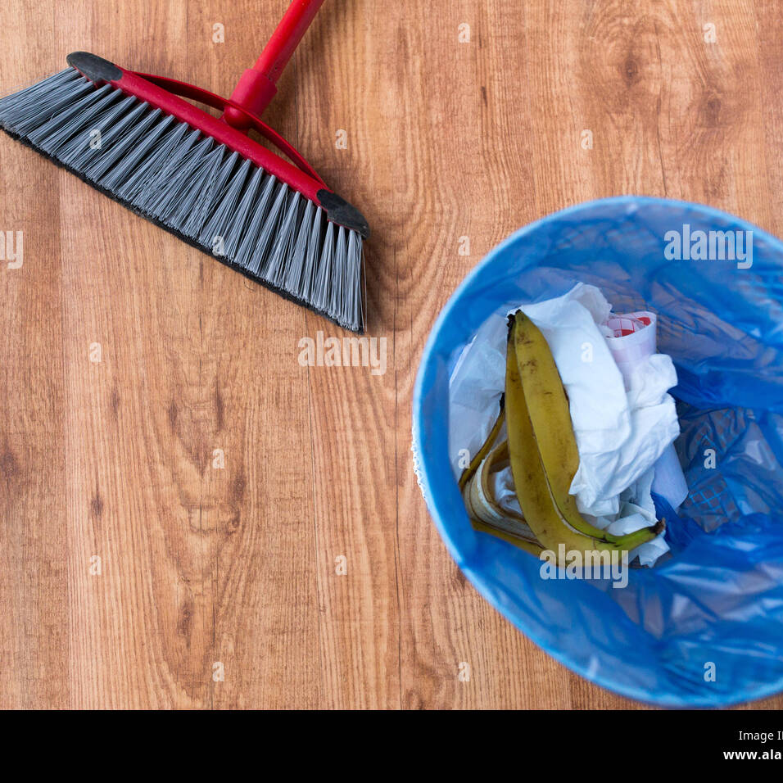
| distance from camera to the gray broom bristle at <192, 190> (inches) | 25.0 |
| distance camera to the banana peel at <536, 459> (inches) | 23.9 |
